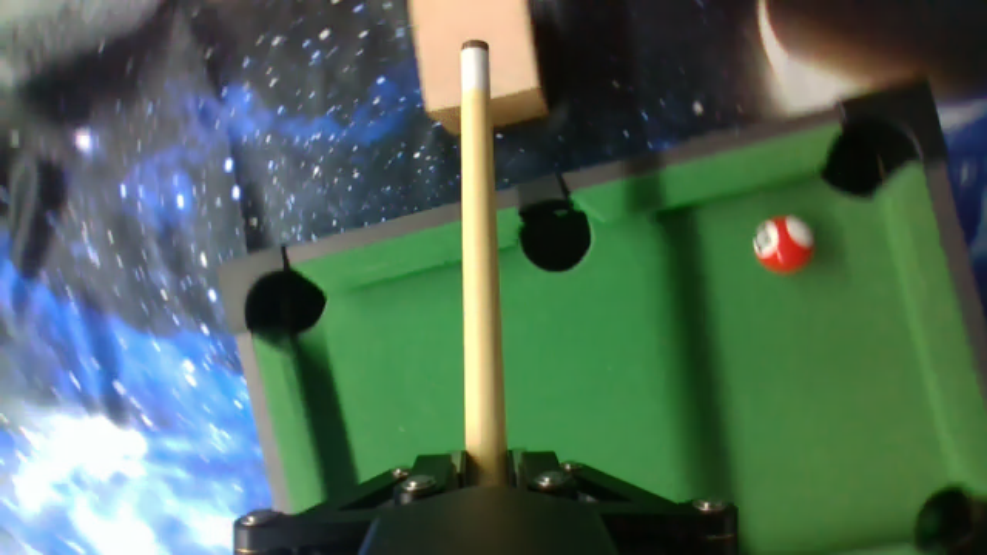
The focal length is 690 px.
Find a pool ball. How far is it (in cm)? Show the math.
Location: (782, 244)
Endpoints: (775, 218), (793, 272)
Span in the image = √((793 − 775)² + (272 − 218)²) = 57 px
True span ≈ 2.5 cm
Depth = focal length × true span / span in the image = 690 × 2.5 / 57 = 30.3 cm
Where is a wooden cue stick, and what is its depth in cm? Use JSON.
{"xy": [480, 264], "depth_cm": 19.1}
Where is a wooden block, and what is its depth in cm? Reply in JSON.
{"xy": [515, 65], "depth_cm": 34.7}
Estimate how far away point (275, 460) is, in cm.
35.4
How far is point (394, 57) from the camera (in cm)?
41.8
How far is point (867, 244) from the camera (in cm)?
32.3
